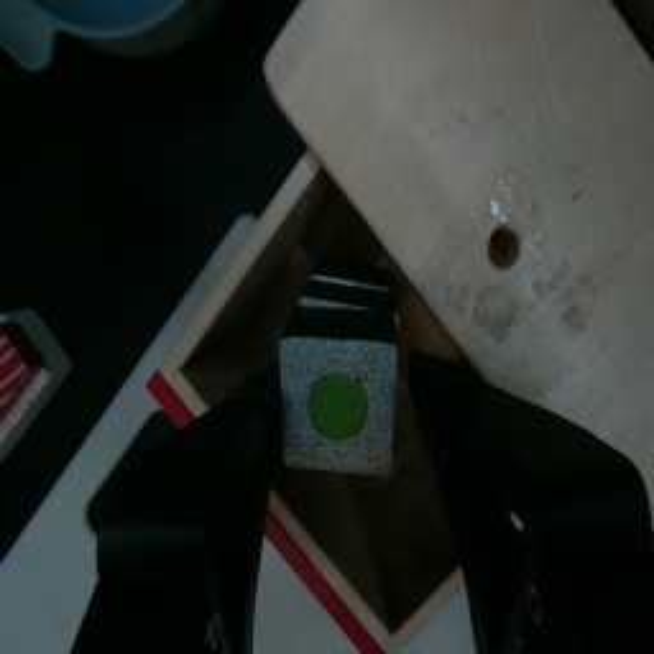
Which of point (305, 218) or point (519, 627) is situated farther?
point (305, 218)

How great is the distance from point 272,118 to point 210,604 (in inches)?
7.86

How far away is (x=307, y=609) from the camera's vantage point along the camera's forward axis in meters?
0.257

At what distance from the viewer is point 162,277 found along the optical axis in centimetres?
24.1

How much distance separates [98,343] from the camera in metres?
0.249

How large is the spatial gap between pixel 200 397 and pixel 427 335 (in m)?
0.132

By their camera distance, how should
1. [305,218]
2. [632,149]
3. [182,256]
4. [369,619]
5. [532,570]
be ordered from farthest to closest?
[182,256] > [305,218] > [369,619] > [632,149] > [532,570]

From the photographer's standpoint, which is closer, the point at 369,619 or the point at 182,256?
the point at 369,619

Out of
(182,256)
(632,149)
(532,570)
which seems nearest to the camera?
(532,570)

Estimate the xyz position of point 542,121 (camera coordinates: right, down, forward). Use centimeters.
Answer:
(6.3, -4.6, 11.8)

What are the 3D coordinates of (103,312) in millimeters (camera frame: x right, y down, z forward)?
(-140, -7, 246)

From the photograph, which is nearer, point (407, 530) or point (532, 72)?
point (532, 72)

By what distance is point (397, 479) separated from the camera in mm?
225

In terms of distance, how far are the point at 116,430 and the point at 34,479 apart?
2.57 inches

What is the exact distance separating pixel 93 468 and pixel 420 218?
0.245 m

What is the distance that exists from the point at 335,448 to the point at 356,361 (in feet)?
0.075

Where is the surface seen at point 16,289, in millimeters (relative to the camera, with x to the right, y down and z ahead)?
(-197, -18, 248)

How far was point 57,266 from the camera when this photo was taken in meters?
0.245

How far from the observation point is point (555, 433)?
0.085m

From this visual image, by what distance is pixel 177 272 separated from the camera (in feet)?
0.787

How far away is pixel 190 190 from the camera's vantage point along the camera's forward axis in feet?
0.768

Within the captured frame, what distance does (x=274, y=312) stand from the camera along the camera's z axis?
237mm
